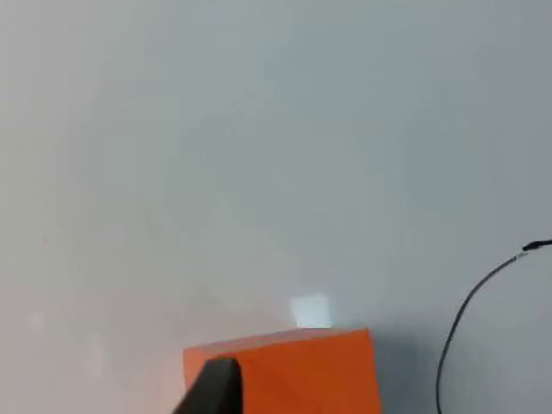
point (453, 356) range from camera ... 28.4 centimetres.
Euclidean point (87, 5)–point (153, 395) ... 14.3 centimetres.
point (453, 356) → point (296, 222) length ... 8.3 centimetres.
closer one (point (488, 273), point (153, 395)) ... Point (153, 395).
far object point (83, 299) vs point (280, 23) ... Point (280, 23).
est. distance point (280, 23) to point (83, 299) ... 13.3 centimetres.
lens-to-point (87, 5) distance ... 26.4 centimetres.
